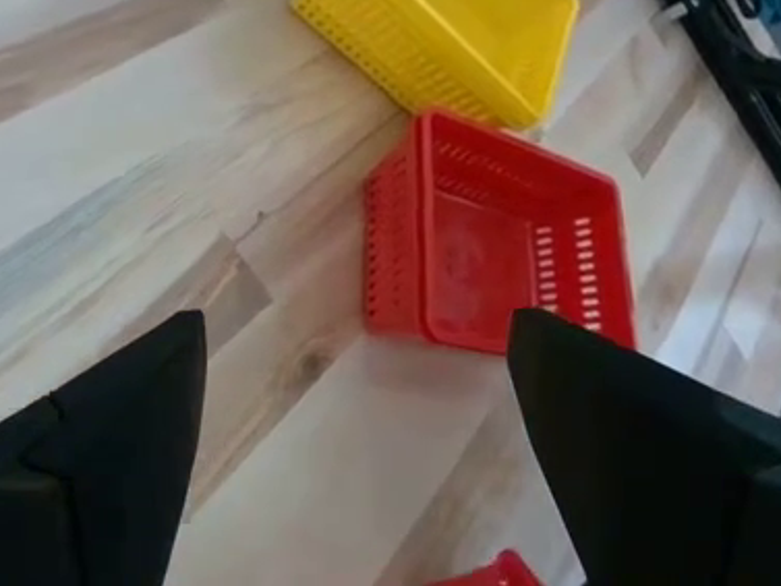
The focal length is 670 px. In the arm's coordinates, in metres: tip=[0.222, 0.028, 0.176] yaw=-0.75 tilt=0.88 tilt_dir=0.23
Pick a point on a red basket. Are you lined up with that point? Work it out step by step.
Red basket: at (494, 218)
Going straight down, the gripper lands at: (52, 412)
Offset right in the image ≈ 0.246 m
Offset up in the image ≈ 0.124 m
Image right, in the arm's axes = (cos(yaw), sin(yaw)) = (cos(-0.75), sin(-0.75)) = (0.732, -0.682)
Image up, in the arm's axes = (-sin(yaw), cos(yaw)) = (0.682, 0.732)
Move = offset right · image right + offset up · image up = 0.246 · (0.732, -0.682) + 0.124 · (0.682, 0.732) = (0.265, -0.077) m
Goal = tip + move = (0.222, 0.028) + (0.265, -0.077) = (0.487, -0.049) m
Length of the move = √(0.265² + (-0.077)²) = 0.276 m
Lined up (within 0.02 m)? 0.276 ≥ 0.02, so no
